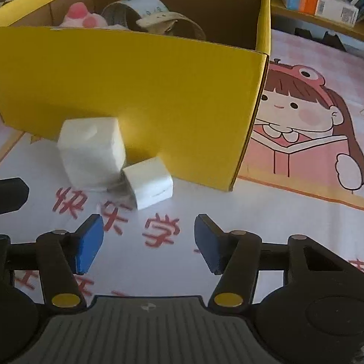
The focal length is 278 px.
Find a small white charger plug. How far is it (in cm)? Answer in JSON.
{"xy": [148, 182], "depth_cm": 18.6}
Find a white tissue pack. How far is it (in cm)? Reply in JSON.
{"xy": [93, 148], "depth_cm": 17.8}
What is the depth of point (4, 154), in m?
0.245
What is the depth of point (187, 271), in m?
0.168
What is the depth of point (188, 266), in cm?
17.0
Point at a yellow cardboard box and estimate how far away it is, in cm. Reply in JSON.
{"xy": [119, 82], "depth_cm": 16.5}
